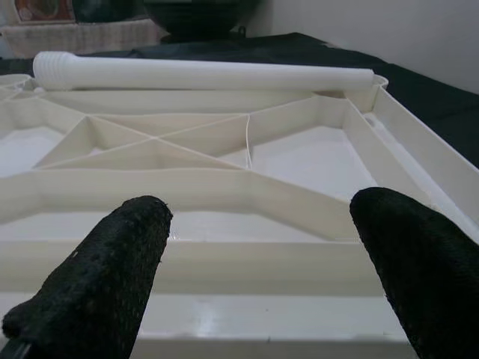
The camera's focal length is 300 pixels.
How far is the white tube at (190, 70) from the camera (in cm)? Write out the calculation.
True span ≈ 39.3 cm
Opposite edges: (34, 70), (372, 71)
Span in pixels = √((372 − 34)² + (71 − 70)²) = 338 px
Depth = focal length × true span / span in pixels = 300 × 39.3 / 338 = 34.9 cm
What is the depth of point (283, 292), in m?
0.163
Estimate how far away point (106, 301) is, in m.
0.061
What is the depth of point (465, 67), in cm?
45.1
